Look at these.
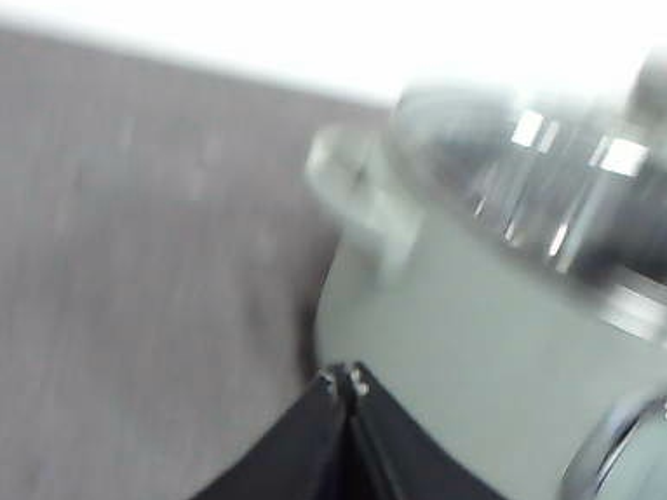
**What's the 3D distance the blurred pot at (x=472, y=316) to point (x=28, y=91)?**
It's about 18.0 in.

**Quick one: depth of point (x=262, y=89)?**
I'd estimate 30.3 in.

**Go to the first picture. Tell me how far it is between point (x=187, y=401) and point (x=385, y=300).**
Just about 4.3 in.

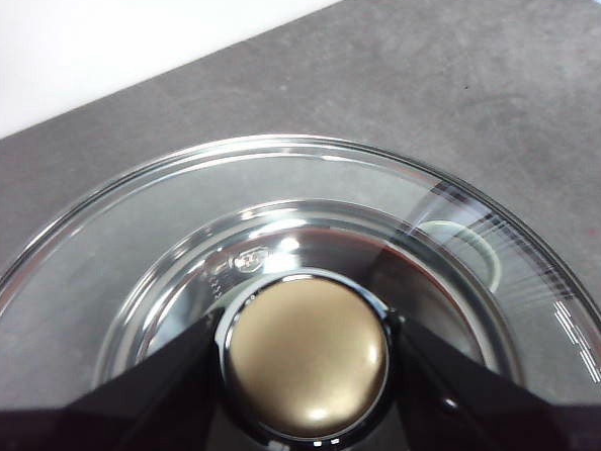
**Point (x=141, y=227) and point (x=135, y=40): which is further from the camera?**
Looks like point (x=135, y=40).

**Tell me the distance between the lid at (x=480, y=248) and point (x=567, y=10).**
approx 30.8 in

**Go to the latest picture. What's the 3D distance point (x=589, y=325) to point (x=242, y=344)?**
I'd say 5.1 in.

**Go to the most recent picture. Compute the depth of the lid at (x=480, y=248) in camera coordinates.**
The depth is 7.3 in.

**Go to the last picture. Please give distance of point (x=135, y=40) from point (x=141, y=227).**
I get 20.7 in.

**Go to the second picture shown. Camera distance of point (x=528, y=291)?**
About 6.8 in.

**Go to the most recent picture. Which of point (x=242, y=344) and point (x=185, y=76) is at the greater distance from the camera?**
Point (x=185, y=76), it's more distant.

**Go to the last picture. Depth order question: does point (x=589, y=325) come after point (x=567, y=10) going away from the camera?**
No

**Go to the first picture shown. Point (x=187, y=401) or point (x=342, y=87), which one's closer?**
Should be point (x=187, y=401).

